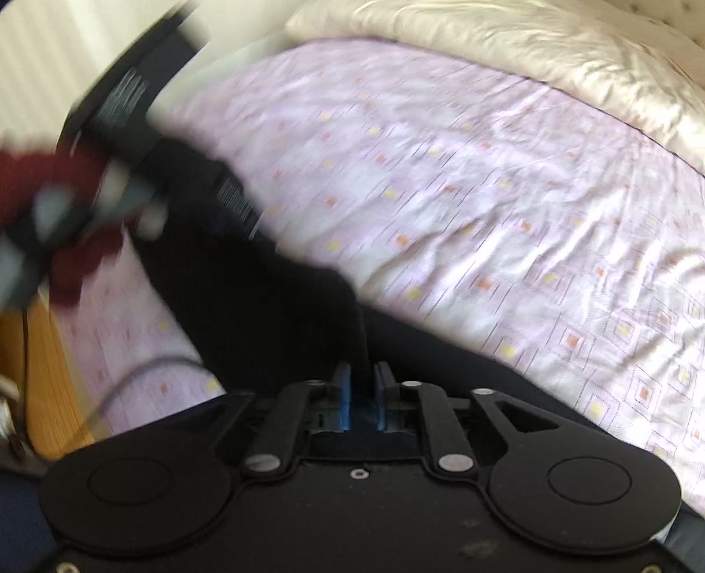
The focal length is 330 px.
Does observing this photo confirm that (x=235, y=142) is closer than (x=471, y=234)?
No

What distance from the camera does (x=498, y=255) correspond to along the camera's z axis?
10.65 inches

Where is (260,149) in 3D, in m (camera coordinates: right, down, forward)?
(-0.134, -0.187, 0.393)

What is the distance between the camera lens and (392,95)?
427mm

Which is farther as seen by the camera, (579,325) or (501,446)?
(579,325)

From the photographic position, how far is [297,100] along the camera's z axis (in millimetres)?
455

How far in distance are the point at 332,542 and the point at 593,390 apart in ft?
0.82

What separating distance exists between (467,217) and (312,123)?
10.12 inches

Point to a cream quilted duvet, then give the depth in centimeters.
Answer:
[507,49], 42.0 centimeters

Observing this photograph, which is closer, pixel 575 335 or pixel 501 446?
pixel 501 446

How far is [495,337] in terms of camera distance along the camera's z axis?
9.27 inches

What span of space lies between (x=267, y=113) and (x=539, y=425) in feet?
1.72

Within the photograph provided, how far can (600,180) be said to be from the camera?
306 mm

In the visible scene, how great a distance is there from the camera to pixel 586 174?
31.1cm

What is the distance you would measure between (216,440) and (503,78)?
2.021 ft

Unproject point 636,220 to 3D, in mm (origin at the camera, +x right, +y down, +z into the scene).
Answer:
(314, -81, 273)

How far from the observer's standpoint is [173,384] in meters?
0.25

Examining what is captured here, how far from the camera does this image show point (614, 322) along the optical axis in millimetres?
225
